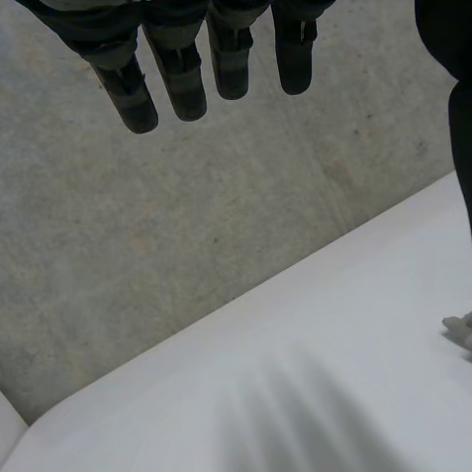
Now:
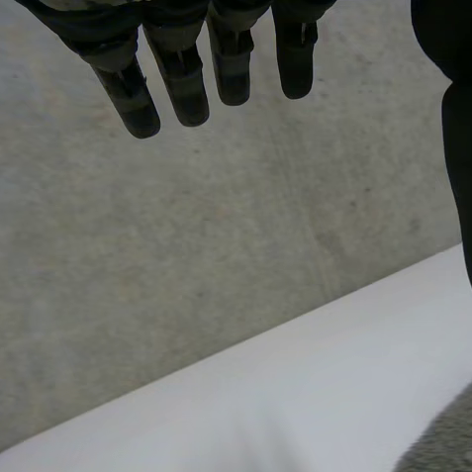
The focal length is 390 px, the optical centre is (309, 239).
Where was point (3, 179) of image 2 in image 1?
[0, 145]
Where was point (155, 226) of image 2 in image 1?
[161, 176]
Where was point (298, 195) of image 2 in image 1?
[299, 129]
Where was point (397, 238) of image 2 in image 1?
[404, 163]
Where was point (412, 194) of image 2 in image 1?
[415, 116]
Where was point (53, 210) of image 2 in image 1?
[56, 171]
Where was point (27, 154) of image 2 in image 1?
[18, 116]
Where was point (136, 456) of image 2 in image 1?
[179, 388]
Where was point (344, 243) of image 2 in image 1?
[352, 174]
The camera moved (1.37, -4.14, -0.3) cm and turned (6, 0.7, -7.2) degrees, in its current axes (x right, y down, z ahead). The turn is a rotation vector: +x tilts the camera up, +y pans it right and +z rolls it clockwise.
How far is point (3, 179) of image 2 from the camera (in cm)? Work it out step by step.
In image 1: (0, 145)
Lens distortion: small
Without the rotation = (0, 145) rotated by (-6, -0.7, 7.2) degrees = (11, 149)
Disparity in y = 149 − 179 = -30 px
Pixels from centre = 149 − 239 = -90 px
Depth = (focal length × move down − pixels from centre × move ahead) / disparity = (390 × (-4.14) − (-90) × (-0.3)) / (-30) = (-1614.6 − 27) / (-30) = -1641.6 / (-30) = 54.7 cm
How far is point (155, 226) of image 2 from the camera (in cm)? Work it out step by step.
In image 1: (161, 176)
Lens distortion: small
Without the rotation = (161, 176) rotated by (-6, -0.7, 7.2) degrees = (164, 199)
Disparity in y = 199 − 226 = -27 px
Pixels from centre = 199 − 239 = -40 px
Depth = (focal length × move down − pixels from centre × move ahead) / disparity = (390 × (-4.14) − (-40) × (-0.3)) / (-27) = (-1614.6 − 12) / (-27) = -1626.6 / (-27) = 60.2 cm
